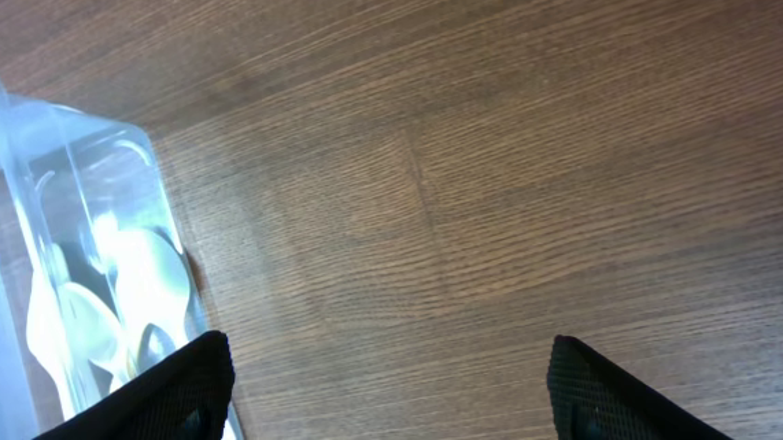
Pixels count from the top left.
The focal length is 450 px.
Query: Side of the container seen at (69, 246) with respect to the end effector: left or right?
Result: left
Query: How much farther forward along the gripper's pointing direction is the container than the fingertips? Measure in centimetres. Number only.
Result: 18
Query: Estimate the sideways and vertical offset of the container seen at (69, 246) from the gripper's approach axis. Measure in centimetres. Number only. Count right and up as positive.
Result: -22, -8
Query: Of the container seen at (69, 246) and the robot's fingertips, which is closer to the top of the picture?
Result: the container seen at (69, 246)
